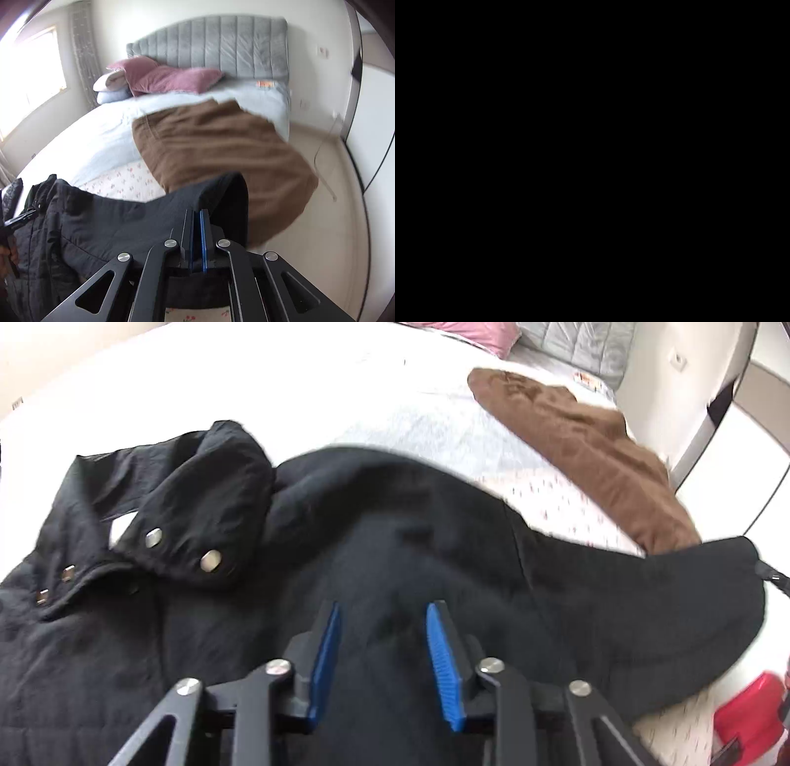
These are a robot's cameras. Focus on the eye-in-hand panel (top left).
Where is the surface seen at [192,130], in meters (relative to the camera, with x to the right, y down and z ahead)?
(-0.015, -0.118, 0.408)

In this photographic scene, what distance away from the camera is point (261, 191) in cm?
24.7

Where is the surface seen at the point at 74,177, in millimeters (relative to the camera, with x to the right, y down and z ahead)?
(-439, 12, 413)

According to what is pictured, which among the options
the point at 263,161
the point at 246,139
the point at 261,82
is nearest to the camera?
the point at 263,161

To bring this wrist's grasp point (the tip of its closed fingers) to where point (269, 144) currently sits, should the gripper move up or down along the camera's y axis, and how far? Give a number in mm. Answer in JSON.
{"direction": "up", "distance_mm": 105}

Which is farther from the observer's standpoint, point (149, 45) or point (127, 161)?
point (149, 45)

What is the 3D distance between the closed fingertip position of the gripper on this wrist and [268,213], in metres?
0.146

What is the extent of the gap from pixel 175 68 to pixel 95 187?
4.099 feet

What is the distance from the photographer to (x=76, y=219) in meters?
0.251

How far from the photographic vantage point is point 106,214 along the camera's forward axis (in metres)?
0.274

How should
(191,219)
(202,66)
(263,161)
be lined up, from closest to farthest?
(191,219) < (263,161) < (202,66)

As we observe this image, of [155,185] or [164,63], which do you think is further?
[164,63]

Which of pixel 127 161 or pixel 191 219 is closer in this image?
pixel 191 219

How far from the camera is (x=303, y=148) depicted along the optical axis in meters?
1.036

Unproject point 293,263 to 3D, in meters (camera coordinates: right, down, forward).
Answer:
(0.428, 0.399, 0.494)

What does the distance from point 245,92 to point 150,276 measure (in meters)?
1.008

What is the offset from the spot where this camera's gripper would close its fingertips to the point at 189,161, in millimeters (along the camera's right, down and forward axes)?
(-18, -61, 172)

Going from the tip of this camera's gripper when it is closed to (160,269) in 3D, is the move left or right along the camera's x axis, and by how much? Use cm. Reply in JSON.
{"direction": "left", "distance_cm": 1.7}

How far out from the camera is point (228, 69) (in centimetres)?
101.0

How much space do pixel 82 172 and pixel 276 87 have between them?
1.191 m

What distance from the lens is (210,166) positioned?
0.285 metres

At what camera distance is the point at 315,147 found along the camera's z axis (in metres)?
1.035

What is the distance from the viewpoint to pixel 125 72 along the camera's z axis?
105.4cm

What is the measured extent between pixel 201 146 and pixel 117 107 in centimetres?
106.3

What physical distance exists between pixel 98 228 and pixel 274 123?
24.88 inches

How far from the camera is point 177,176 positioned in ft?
0.923

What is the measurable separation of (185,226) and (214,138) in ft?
1.001
